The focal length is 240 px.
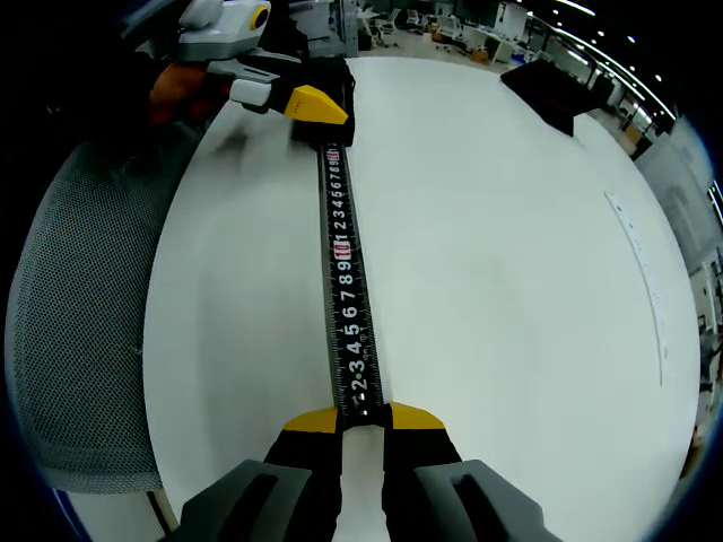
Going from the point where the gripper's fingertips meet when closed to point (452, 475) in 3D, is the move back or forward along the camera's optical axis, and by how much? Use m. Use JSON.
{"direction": "back", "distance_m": 0.077}

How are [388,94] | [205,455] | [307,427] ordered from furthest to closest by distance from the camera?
[388,94] > [205,455] > [307,427]

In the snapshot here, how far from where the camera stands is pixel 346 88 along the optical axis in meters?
0.157

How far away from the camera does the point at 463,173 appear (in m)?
0.183

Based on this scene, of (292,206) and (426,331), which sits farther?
(292,206)

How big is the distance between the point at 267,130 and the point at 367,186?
0.163m

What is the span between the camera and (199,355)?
0.134 meters

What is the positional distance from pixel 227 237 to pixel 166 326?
0.089 m

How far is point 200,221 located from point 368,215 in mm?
151

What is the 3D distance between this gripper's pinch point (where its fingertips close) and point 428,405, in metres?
0.034

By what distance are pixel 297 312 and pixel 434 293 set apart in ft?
0.282

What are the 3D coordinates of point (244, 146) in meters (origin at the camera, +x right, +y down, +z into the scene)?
(-0.135, -0.160, 0.212)

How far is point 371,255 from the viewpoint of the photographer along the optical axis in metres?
0.156

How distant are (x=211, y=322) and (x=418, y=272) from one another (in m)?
0.145

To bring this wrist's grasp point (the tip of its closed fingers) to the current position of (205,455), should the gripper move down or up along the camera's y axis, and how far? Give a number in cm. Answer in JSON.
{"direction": "down", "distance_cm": 5.6}

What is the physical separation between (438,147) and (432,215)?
90mm

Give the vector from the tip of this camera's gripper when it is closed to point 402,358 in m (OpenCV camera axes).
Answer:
(0.019, -0.021, 0.007)

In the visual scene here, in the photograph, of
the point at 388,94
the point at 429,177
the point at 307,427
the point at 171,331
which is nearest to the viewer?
the point at 307,427

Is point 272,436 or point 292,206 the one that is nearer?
point 272,436

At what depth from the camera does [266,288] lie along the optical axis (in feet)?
0.491

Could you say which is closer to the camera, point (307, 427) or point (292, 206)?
point (307, 427)

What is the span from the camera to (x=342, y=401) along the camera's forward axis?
103mm

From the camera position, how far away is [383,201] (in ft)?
0.562

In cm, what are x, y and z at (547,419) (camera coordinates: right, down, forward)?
(13.0, 9.4, 11.3)

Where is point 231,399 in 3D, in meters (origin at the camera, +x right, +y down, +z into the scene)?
(-0.085, 0.072, 0.125)

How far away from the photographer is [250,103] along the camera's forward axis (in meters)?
0.133

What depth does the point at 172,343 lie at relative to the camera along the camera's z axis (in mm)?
136
